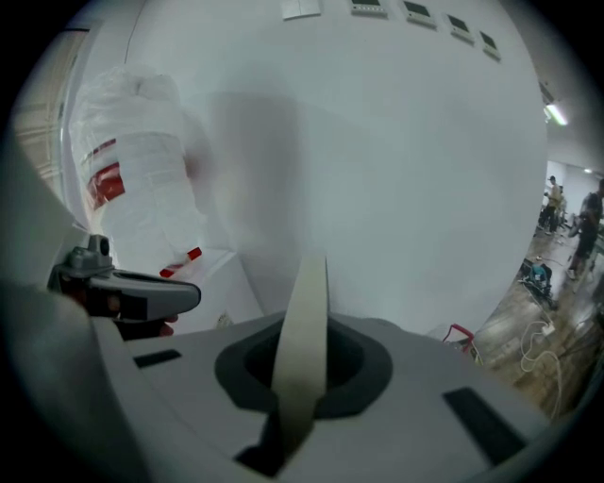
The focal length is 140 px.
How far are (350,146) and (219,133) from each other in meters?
0.299

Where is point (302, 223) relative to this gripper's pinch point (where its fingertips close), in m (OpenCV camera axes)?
(0.003, -0.095, 0.223)

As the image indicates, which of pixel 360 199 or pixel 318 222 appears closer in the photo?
pixel 360 199

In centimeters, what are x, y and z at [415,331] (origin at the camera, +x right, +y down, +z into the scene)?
(47.9, 39.0, 45.9)

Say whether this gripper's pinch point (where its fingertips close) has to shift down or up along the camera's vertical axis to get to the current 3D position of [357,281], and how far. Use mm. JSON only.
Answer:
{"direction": "down", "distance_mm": 61}

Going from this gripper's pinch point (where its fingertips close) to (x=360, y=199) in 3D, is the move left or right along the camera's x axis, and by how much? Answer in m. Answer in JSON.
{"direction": "right", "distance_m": 0.128}

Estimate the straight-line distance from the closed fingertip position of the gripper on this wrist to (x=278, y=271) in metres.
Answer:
0.306

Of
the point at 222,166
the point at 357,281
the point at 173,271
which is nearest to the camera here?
the point at 173,271

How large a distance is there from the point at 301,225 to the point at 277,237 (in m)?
0.069

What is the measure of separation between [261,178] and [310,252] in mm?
211

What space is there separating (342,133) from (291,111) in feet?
0.367

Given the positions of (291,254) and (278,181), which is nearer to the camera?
(278,181)

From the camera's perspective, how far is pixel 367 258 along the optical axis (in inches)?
13.51

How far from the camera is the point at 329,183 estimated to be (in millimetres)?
282

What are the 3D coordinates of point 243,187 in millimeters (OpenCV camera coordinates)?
(-145, -128, 311)

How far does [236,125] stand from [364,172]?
0.979 ft

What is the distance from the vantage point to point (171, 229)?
8.55 inches

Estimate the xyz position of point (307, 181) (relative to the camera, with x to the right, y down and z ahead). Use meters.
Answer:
(0.006, -0.126, 0.287)

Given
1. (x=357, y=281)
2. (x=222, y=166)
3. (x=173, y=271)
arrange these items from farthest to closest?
(x=357, y=281) → (x=222, y=166) → (x=173, y=271)

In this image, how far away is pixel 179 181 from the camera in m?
0.222

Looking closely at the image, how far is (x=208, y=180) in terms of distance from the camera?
314 millimetres

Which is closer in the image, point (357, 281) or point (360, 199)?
point (360, 199)

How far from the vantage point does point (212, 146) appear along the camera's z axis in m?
0.275

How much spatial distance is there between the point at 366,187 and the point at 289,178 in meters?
0.164

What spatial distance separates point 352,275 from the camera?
1.228ft

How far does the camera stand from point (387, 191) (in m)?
0.268

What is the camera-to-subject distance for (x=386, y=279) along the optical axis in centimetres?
36.4
